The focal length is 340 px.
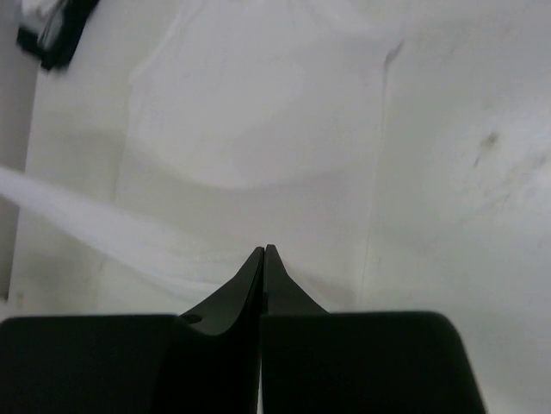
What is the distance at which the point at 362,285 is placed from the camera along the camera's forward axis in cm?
27.1

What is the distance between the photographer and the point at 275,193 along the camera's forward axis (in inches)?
12.65

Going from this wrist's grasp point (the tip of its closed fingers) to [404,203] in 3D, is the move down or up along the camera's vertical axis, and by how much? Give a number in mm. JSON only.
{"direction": "up", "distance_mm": 25}

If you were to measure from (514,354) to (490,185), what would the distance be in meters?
0.112

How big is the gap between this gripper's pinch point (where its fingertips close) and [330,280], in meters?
0.151

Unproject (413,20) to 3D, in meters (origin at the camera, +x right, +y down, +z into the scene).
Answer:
(0.109, -0.151, 0.267)

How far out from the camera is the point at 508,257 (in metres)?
0.222

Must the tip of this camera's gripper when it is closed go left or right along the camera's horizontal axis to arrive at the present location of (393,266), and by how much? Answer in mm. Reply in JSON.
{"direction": "right", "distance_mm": 94}

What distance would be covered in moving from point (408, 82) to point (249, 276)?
0.228m

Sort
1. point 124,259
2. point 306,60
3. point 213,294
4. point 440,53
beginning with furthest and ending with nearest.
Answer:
point 124,259, point 306,60, point 440,53, point 213,294

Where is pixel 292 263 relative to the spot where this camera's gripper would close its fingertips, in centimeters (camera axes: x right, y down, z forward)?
(1.9, 2.9, 15.7)

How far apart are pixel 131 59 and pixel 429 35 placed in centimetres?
38.9

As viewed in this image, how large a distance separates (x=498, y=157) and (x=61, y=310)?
1.912 ft

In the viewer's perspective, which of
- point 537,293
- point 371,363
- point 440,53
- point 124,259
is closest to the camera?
point 371,363

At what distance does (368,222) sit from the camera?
0.896ft

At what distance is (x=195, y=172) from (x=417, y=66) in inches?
9.57

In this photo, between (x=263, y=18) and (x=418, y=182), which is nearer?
(x=418, y=182)

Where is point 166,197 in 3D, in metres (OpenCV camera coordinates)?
(-0.131, -0.014, 0.402)

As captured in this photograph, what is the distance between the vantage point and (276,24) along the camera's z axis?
338mm

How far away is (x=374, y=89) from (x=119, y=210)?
353 mm

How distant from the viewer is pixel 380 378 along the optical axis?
30 millimetres

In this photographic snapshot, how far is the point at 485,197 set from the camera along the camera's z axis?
231 mm

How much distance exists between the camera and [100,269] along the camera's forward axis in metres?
0.462

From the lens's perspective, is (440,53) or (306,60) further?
(306,60)

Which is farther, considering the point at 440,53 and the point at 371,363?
the point at 440,53

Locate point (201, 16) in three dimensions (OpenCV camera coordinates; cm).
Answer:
(-8.9, -22.8, 39.7)

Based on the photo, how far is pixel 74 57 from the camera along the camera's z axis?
1.820 ft
